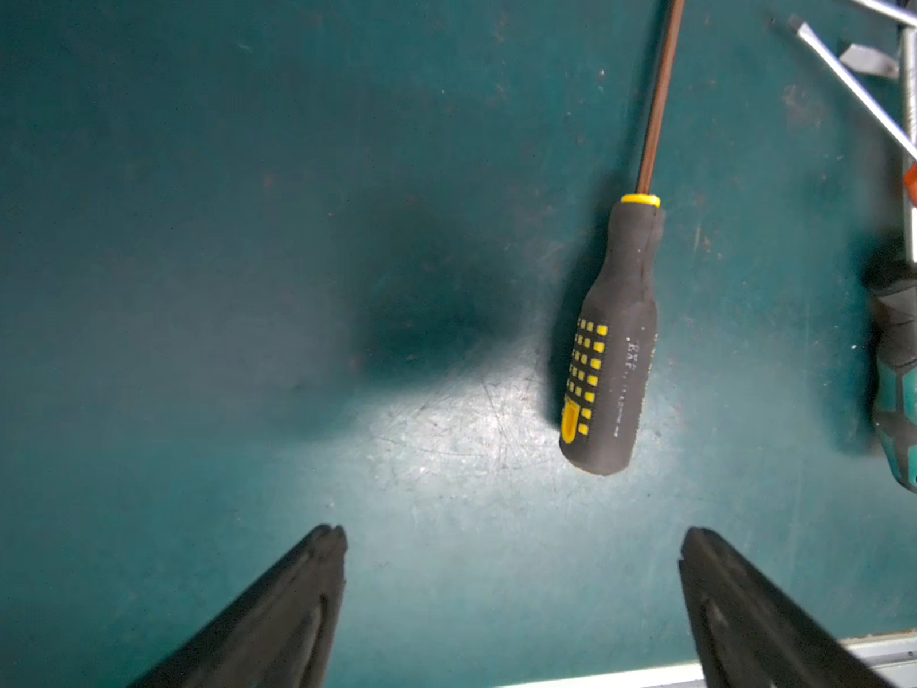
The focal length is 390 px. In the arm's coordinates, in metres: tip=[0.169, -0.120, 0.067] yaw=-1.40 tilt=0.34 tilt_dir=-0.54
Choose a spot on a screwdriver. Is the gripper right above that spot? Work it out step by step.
Screwdriver: at (617, 321)
Spot straight below the gripper: (481, 438)
Offset right in the image ≈ 0.043 m
Offset up in the image ≈ 0.046 m
Image right, in the arm's axes = (cos(yaw), sin(yaw)) = (cos(-1.40), sin(-1.40)) = (0.170, -0.985)
Image up, in the arm's axes = (-sin(yaw), cos(yaw)) = (0.985, 0.170)
Move = offset right × image right + offset up × image up = 0.043 × (0.170, -0.985) + 0.046 × (0.985, 0.170) = (0.053, -0.035) m
Goal = tip + move = (0.169, -0.120) + (0.053, -0.035) = (0.222, -0.155) m
Length of the move = √(0.053² + (-0.035)²) = 0.064 m
Lined up (within 0.02 m)? 0.064 ≥ 0.02, so no
